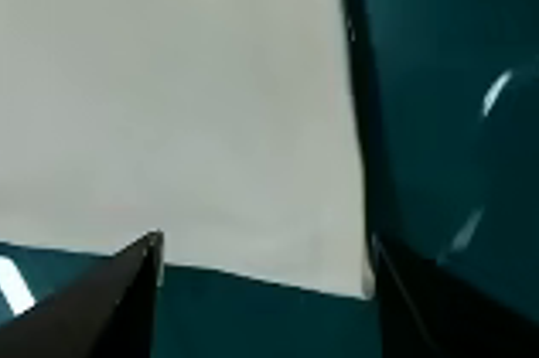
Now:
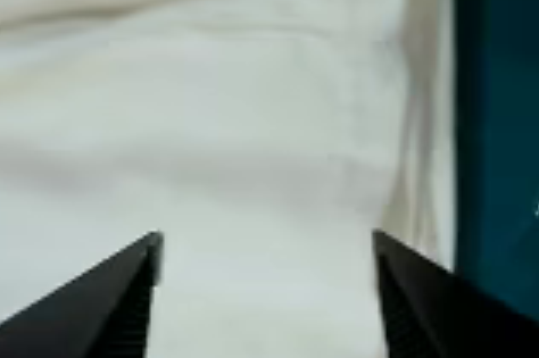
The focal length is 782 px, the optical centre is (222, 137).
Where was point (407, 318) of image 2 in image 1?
on the gripper
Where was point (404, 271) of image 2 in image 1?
on the gripper
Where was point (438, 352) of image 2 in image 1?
on the gripper
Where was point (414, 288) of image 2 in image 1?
on the gripper
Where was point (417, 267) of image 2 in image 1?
on the gripper
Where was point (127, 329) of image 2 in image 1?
on the gripper
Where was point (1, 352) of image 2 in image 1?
on the gripper
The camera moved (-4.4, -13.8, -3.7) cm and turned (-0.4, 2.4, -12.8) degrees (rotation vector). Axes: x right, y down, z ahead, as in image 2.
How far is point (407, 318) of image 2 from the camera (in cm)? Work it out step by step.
Match in image 1: it moves with the camera, so can't triangulate
Depth by eye ≈ 15.0 cm
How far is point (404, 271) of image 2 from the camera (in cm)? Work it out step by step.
Match in image 1: it moves with the camera, so can't triangulate
Depth by eye ≈ 15.4 cm
